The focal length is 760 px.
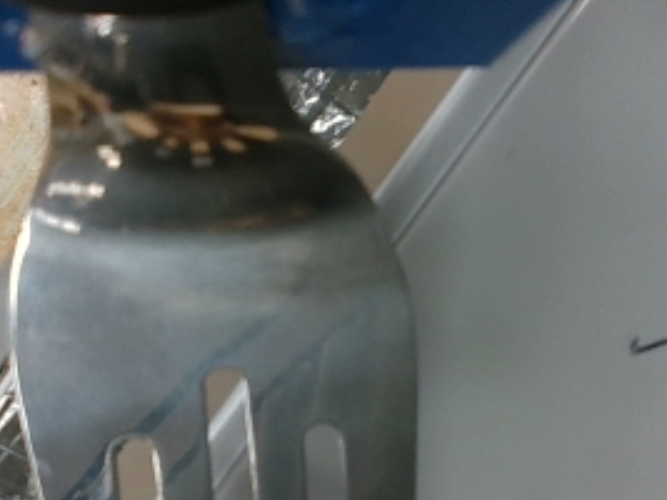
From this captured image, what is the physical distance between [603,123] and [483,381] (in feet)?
0.193

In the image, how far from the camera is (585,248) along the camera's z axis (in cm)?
16.0

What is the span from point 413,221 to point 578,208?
0.116 ft

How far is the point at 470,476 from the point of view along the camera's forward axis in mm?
169

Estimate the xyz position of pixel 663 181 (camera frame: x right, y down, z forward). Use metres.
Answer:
(0.069, -0.014, 0.160)

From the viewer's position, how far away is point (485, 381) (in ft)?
0.537

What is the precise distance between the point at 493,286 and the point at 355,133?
0.043 metres

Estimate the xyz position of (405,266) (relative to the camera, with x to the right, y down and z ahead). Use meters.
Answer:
(0.015, 0.003, 0.154)

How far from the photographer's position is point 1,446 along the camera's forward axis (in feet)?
0.914

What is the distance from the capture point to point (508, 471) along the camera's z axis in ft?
0.558

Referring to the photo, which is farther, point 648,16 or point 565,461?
point 565,461

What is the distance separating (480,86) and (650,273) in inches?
2.23

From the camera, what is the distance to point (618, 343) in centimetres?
16.7

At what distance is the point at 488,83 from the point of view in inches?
5.87

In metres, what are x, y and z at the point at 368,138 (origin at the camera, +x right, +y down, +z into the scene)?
(0.007, -0.023, 0.160)

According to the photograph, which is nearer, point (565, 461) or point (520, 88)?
point (520, 88)

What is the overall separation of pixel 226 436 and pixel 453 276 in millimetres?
57

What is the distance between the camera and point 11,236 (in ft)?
1.235

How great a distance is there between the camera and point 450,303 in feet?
0.518

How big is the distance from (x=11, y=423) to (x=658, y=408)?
0.710ft

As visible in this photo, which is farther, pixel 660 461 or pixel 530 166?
pixel 660 461
